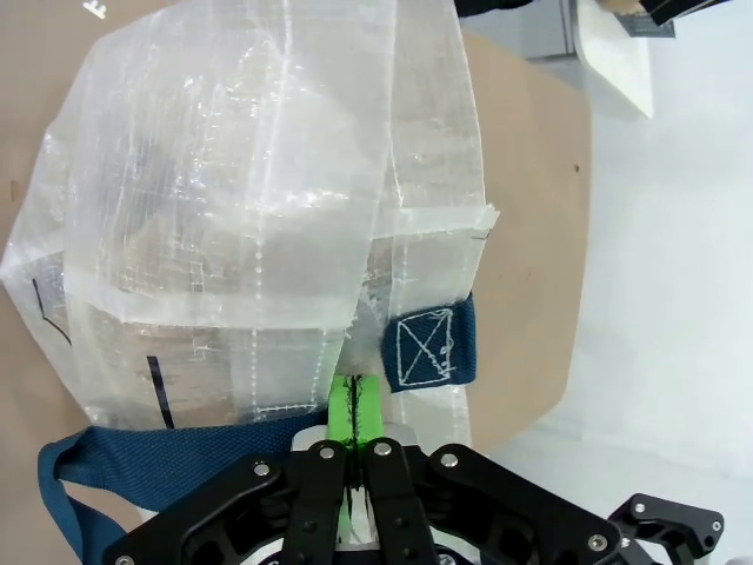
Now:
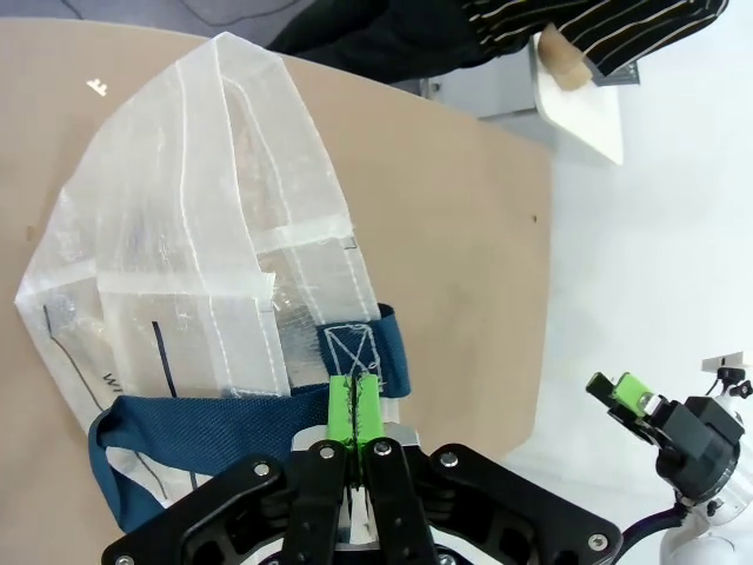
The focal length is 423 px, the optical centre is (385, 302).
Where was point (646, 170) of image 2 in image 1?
[677, 126]
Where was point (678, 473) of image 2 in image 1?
moved
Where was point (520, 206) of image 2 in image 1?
[564, 156]
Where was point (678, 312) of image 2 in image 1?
[706, 274]
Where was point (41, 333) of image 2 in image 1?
[32, 313]
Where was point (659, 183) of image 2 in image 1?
[691, 140]
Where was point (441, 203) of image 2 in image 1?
[489, 148]
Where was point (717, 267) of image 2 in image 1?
[747, 231]
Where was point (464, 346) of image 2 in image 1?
[507, 306]
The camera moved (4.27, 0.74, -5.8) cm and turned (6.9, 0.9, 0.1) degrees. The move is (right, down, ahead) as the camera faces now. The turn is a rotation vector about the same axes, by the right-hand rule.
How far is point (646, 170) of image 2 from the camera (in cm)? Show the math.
In image 1: (677, 126)
Lens distortion: too large to triangulate
Depth by eye ~ 109.1 cm
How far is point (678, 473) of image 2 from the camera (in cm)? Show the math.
In image 1: it moved, so can't triangulate
Depth by eye ~ 27.1 cm
